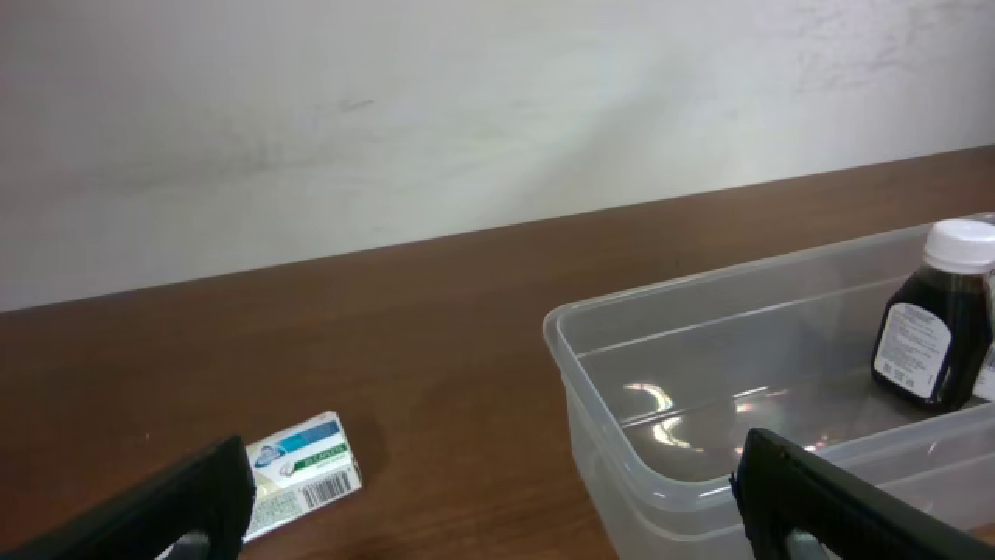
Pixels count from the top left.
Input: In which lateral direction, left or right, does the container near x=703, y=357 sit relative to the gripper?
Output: Right!
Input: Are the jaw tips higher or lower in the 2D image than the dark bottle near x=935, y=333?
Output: The jaw tips are lower in the 2D image.
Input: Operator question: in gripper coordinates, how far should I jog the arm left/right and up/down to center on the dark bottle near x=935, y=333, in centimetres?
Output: Move the gripper 25.1 cm right and 8.1 cm down.
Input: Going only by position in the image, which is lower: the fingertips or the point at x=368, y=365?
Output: The fingertips are lower in the image.
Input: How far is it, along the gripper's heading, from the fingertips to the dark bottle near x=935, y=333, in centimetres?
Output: Close to 17.5 cm.
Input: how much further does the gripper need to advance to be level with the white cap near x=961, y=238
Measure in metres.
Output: Roughly 0.182 m ahead of the tips.
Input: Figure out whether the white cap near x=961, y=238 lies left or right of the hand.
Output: It's right for the white cap near x=961, y=238.
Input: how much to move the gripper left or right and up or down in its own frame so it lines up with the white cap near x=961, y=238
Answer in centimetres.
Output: To center the white cap near x=961, y=238 on the tool axis, the gripper moves 24.9 cm right and 2.6 cm down.
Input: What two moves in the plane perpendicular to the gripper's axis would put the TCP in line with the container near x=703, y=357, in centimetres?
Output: Aligning the claw with the container near x=703, y=357 in the gripper frame takes 12.8 cm right and 10.8 cm down.
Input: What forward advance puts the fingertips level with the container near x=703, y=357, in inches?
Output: 7.5 in more.
